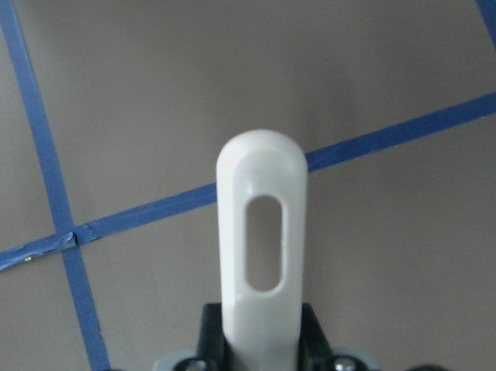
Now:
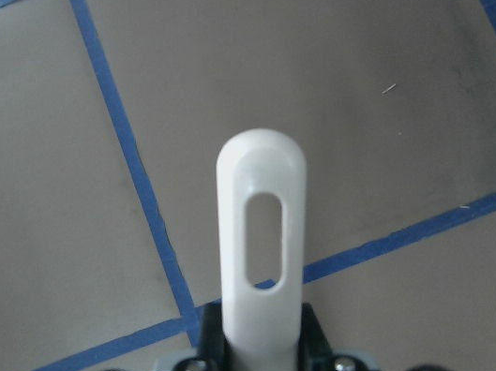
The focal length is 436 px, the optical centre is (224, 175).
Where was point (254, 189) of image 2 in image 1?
moved
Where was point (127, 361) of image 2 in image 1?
out of view
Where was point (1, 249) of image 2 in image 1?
out of view
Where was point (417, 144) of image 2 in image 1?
out of view
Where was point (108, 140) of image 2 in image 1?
out of view
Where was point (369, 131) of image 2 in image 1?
out of view
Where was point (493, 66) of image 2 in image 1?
out of view
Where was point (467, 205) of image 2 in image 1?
out of view
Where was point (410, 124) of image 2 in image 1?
out of view
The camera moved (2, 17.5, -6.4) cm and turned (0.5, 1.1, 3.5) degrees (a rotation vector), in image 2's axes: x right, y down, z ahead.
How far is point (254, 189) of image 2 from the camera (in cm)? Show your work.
In image 1: it moved, so can't triangulate
Depth by eye ≈ 12.6 cm
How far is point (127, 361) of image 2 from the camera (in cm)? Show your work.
In image 1: out of view, so can't triangulate
Depth by eye ≈ 26.2 cm
